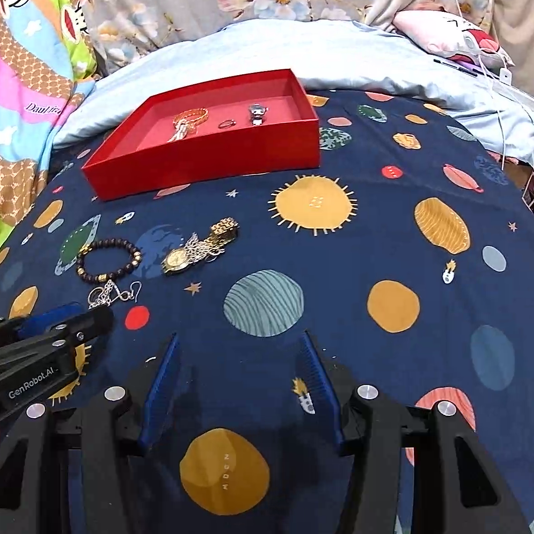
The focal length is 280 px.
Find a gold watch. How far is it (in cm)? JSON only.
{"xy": [177, 259], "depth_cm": 20.1}
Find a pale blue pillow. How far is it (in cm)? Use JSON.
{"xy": [283, 51], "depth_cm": 53.8}
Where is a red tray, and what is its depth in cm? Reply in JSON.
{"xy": [203, 165], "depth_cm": 24.6}
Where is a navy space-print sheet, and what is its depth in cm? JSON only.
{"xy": [374, 247], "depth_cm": 17.9}
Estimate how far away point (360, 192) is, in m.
0.21
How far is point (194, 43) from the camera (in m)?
0.83
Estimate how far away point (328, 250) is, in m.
0.18
